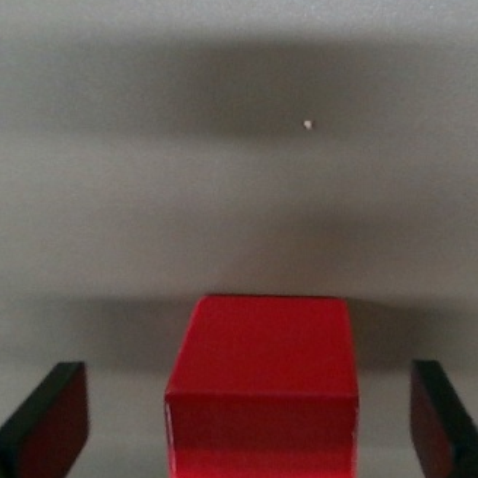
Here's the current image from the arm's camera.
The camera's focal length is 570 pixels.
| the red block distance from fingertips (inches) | 1 |
